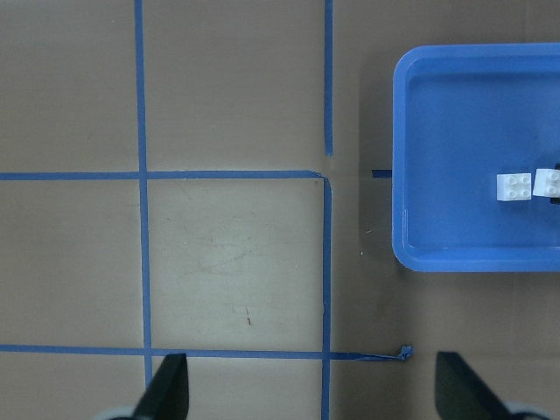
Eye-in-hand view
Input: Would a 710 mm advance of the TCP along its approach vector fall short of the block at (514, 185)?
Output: No
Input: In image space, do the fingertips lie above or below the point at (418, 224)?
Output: Below
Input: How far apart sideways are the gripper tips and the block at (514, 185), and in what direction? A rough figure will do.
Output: 264 mm right
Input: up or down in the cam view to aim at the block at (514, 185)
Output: Up
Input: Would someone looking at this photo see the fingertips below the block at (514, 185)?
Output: Yes
